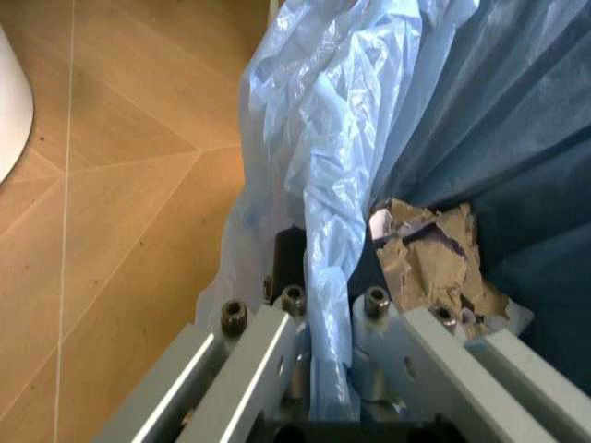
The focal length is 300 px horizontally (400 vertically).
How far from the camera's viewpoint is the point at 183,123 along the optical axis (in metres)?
0.516

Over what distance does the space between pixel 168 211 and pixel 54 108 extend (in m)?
0.245

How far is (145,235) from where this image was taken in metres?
0.423

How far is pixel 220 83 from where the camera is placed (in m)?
0.570

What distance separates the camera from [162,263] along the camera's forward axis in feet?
1.351

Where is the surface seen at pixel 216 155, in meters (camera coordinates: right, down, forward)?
(-0.130, -0.087, 0.501)

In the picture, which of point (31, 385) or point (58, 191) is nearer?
point (31, 385)

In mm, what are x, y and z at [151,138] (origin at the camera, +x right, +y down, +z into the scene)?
(-236, -106, 491)

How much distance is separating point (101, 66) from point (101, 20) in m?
0.106

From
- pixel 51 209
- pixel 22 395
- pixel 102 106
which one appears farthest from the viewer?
pixel 102 106

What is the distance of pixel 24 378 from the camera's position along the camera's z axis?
1.087 feet

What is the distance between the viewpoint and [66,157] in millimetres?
450

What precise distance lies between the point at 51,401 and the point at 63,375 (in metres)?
0.021

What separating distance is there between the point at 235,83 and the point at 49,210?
0.341 meters

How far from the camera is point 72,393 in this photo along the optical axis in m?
0.334

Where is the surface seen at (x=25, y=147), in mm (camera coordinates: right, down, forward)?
(-406, -87, 444)

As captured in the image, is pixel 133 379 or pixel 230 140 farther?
pixel 230 140

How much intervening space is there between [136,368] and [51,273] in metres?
0.150

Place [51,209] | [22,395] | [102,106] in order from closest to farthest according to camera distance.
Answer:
[22,395], [51,209], [102,106]

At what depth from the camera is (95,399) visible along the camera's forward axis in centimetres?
33.6

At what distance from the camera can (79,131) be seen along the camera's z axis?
47.3 centimetres

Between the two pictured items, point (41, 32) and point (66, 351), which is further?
point (41, 32)

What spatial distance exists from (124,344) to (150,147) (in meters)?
0.240
